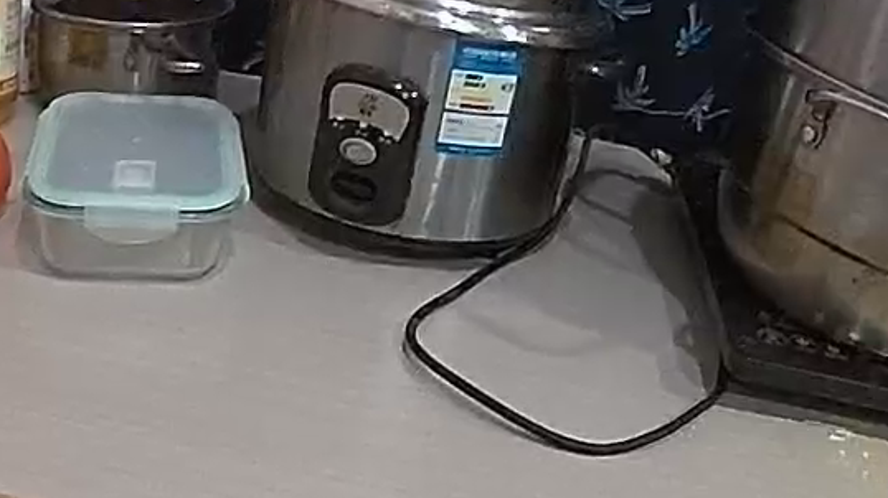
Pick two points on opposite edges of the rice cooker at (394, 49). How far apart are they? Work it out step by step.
Real span ≈ 23.0 cm
Opposite edges: (268, 25), (589, 88)
Apparent span = sqrt((589 - 268)^2 + (88 - 25)^2) = 327 px
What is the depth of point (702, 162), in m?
0.987
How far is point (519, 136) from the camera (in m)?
0.692
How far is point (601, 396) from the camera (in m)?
0.635
